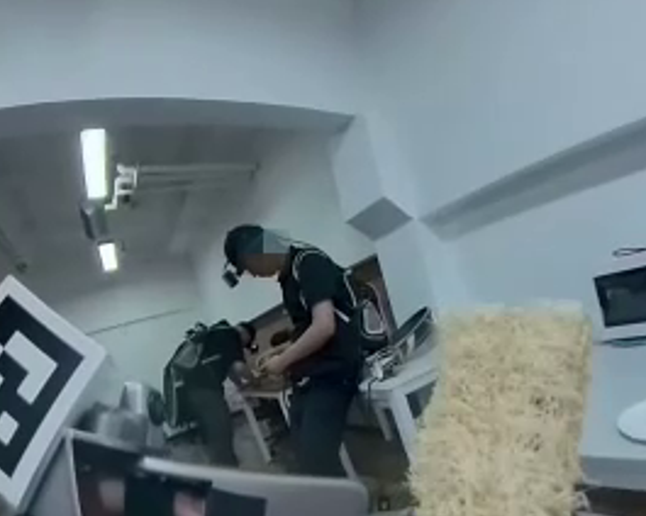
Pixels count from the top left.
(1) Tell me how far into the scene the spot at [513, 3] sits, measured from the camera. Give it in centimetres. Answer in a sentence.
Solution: From the viewpoint of this photo, the spot at [513, 3] is 140.1 centimetres away.
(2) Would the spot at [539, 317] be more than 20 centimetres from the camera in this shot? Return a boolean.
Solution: False
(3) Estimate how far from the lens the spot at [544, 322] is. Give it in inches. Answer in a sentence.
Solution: The camera is separated from the spot at [544, 322] by 3.7 inches.
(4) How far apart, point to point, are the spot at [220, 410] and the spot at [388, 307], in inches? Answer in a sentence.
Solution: As the crow flies, the spot at [220, 410] to the spot at [388, 307] is 58.2 inches.
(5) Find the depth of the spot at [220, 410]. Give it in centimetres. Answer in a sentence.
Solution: In camera coordinates, the spot at [220, 410] has a depth of 272.3 centimetres.
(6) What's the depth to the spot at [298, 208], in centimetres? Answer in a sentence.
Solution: The camera sees the spot at [298, 208] at a depth of 327.6 centimetres.
